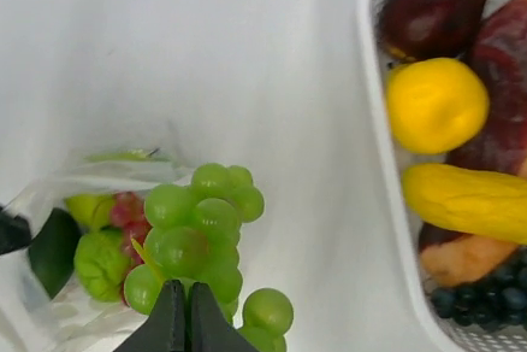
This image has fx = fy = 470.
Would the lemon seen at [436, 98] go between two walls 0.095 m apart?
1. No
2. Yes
2. Yes

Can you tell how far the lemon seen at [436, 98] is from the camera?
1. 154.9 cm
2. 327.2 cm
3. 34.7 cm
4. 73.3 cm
3. 34.7 cm

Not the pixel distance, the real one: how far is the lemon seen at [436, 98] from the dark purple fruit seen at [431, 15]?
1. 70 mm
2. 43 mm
1. 70 mm

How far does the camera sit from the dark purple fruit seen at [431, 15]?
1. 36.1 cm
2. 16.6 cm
1. 36.1 cm

